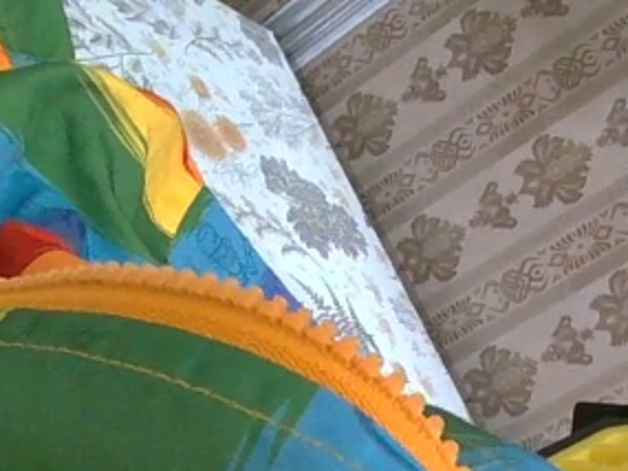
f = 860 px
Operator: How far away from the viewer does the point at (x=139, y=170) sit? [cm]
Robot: 44.9 centimeters.
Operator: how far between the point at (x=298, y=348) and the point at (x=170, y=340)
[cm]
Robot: 1.5 centimeters.
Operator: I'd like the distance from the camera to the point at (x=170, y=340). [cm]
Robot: 10.5 centimeters.
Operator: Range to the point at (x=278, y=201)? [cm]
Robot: 64.2 centimeters.
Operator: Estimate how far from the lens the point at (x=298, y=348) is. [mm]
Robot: 104 millimeters.
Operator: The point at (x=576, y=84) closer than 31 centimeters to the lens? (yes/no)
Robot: No.
